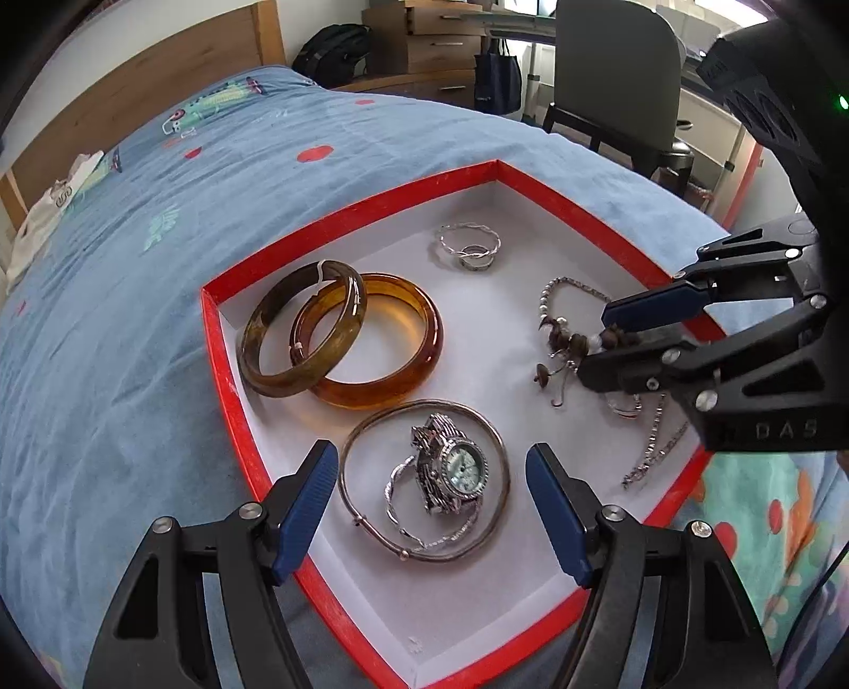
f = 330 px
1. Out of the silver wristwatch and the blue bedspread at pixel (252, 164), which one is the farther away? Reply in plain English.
That's the blue bedspread.
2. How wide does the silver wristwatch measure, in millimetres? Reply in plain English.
Roughly 26 mm.
